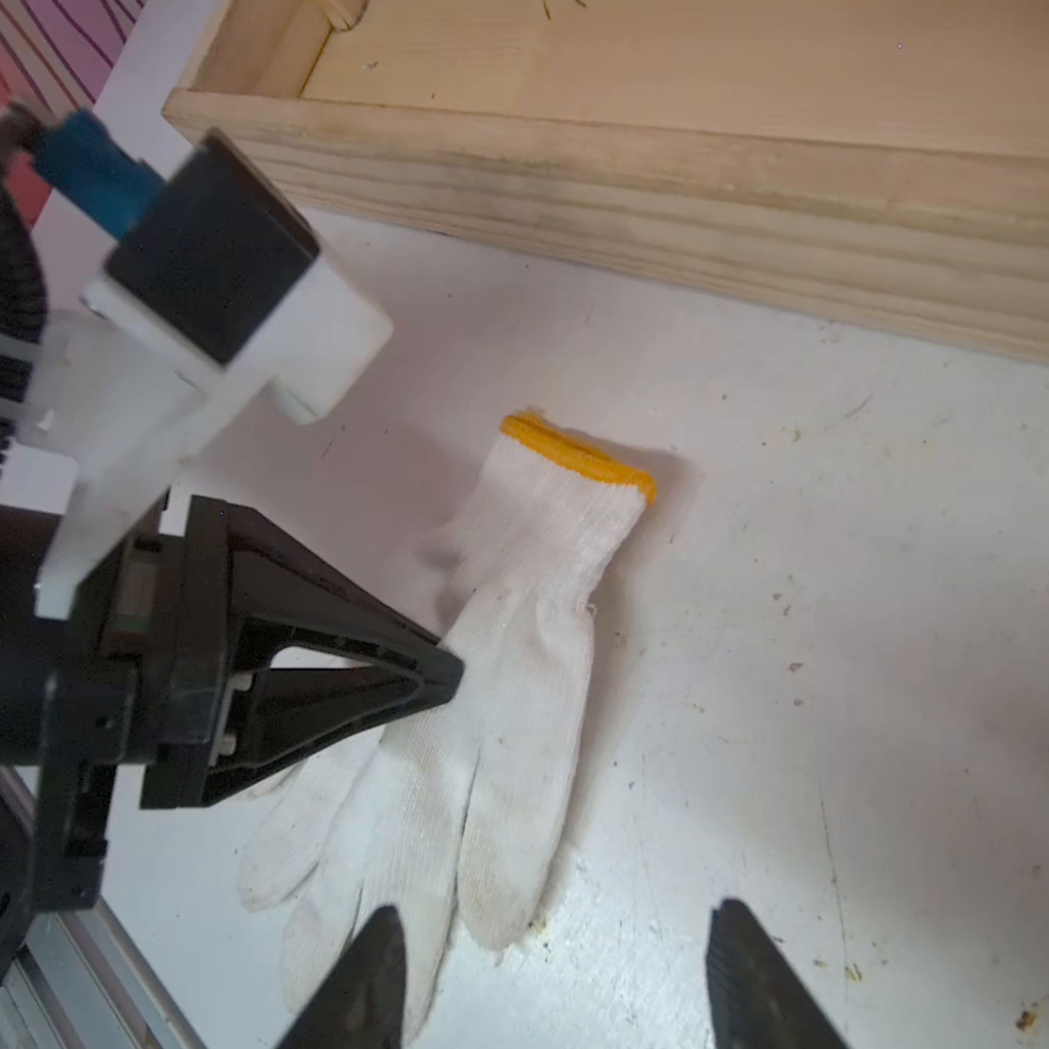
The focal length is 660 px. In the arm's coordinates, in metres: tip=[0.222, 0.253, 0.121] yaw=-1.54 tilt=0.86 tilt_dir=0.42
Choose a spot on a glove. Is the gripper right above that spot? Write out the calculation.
Glove: pixel (520, 671)
Spot straight below the gripper: (718, 867)
Offset right in the image: about -0.060 m
Offset up in the image: about 0.055 m
Image right, in the arm's axes = (cos(yaw), sin(yaw)) = (cos(-1.54), sin(-1.54)) = (0.031, -1.000)
Image up, in the arm's axes = (-sin(yaw), cos(yaw)) = (1.000, 0.031)
Move = offset right * image right + offset up * image up = -0.060 * (0.031, -1.000) + 0.055 * (1.000, 0.031) = (0.053, 0.062) m
New position = tip + move = (0.222, 0.253) + (0.053, 0.062) = (0.275, 0.315) m
Distance to move = sqrt(0.053^2 + 0.062^2) = 0.082 m
Lined up (within 0.02 m)? 0.082 >= 0.02, so no
